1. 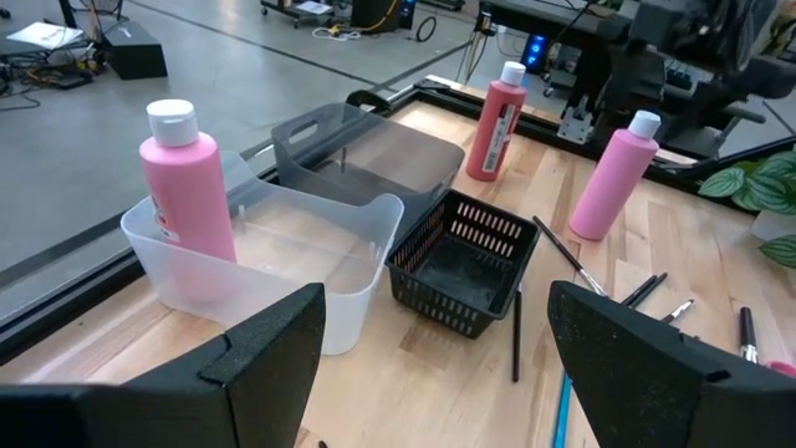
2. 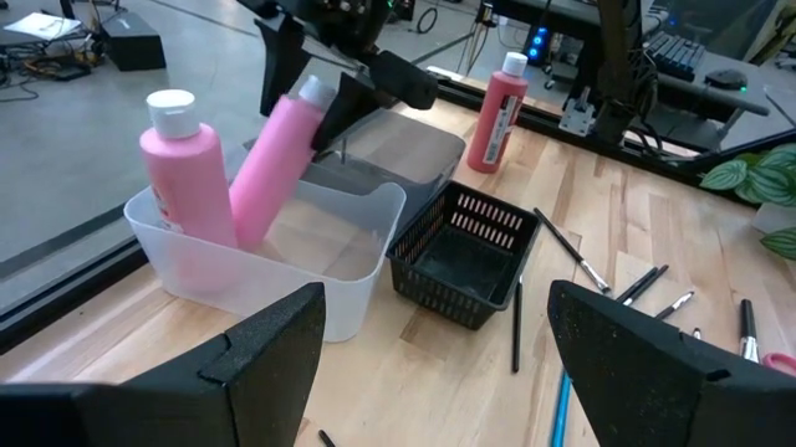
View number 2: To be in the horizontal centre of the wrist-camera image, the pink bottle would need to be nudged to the right.
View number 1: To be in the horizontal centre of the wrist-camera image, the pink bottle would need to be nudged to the left.
